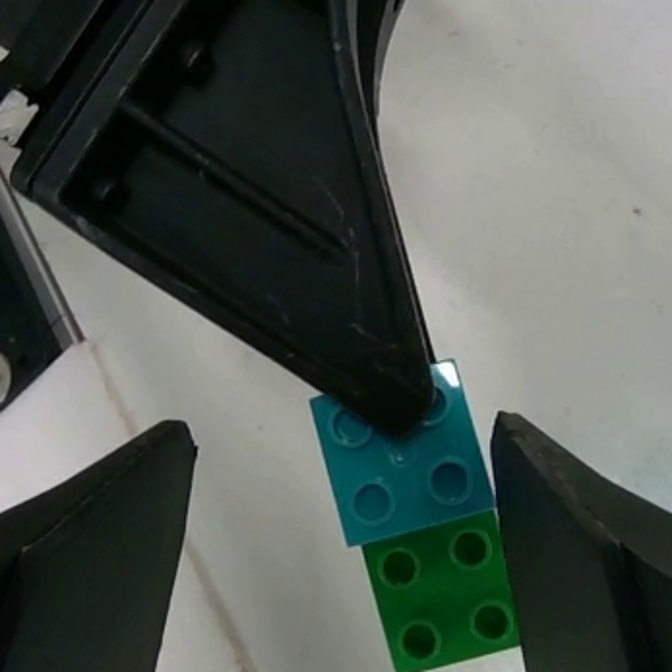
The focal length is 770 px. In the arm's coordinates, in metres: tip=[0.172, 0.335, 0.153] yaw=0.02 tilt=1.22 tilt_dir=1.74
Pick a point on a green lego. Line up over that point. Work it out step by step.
Green lego: pixel (438, 580)
Going straight down, the gripper lands at: (352, 438)
Gap right in the image ≈ 0.011 m
Gap up in the image ≈ -0.027 m
Image right, in the arm's axes = (cos(yaw), sin(yaw)) = (cos(0.02), sin(0.02)) = (1.000, 0.020)
Image up, in the arm's axes = (-sin(yaw), cos(yaw)) = (-0.020, 1.000)
Move = gap right * image right + gap up * image up = 0.011 * (1.000, 0.020) + (-0.027) * (-0.020, 1.000) = (0.012, -0.027) m
Goal = tip + move = (0.172, 0.335) + (0.012, -0.027) = (0.184, 0.308) m
Length of the move = sqrt(0.012^2 + (-0.027)^2) = 0.030 m
Lined up before moving (within 0.02 m)? 0.030 >= 0.02, so no
